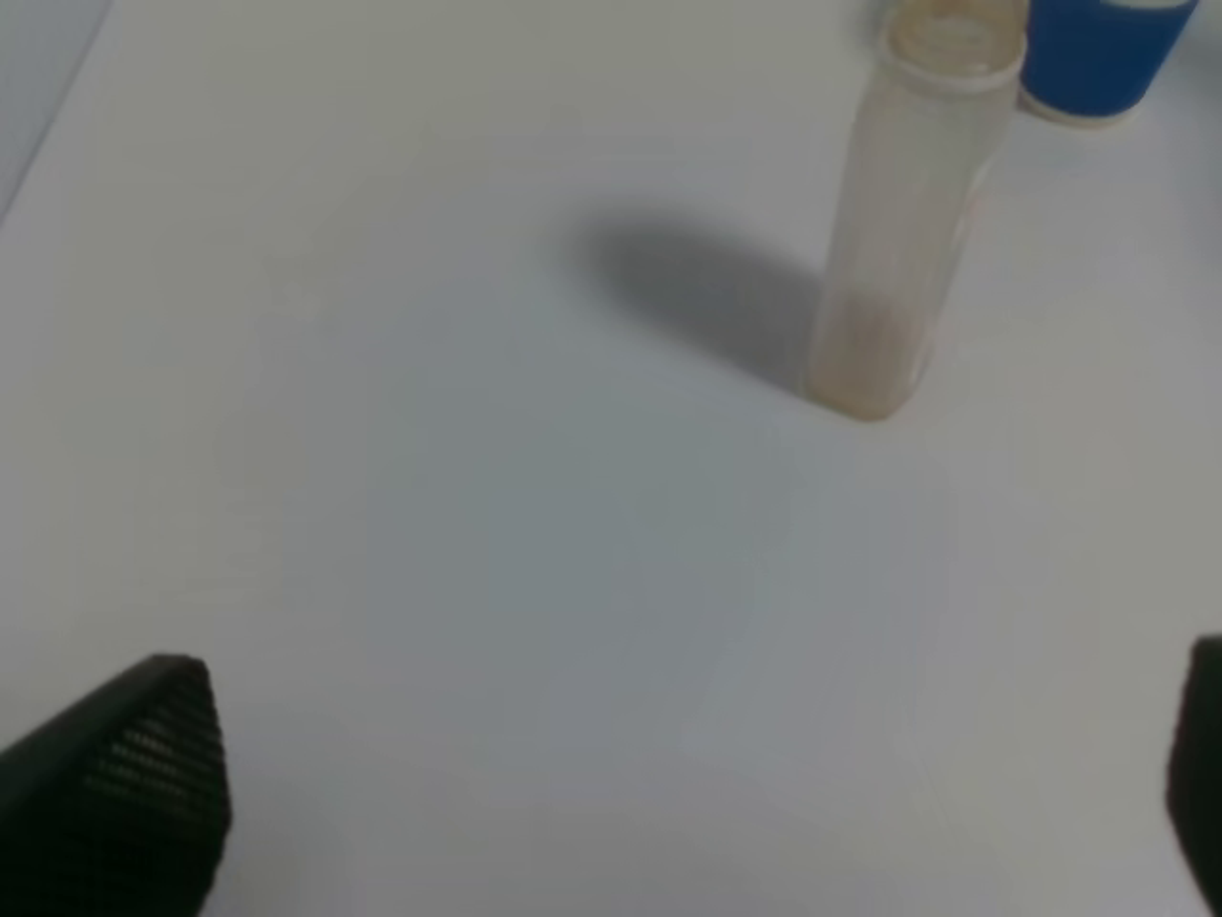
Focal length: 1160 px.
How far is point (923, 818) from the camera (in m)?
0.313
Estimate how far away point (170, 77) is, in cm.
53.2
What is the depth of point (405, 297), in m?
0.442
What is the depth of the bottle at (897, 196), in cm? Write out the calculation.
True span ≈ 3.8 cm
Edges: (844, 181), (969, 217)
Span in pixels = sqrt((969 - 844)^2 + (217 - 181)^2) = 130 px
Depth = focal length * true span / span in pixels = 1160 * 3.8 / 130 = 33.9 cm
